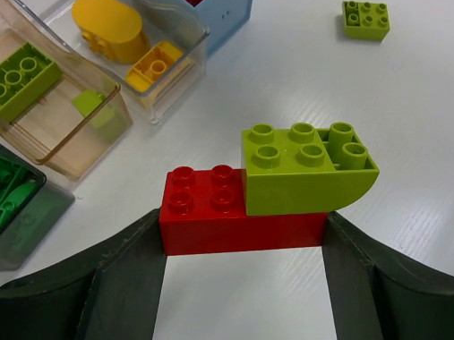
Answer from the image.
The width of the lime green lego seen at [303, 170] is 0.047 meters.
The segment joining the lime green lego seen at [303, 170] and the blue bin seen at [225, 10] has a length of 0.241 meters.
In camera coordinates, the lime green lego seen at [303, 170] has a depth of 0.121 meters.
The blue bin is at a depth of 0.309 meters.
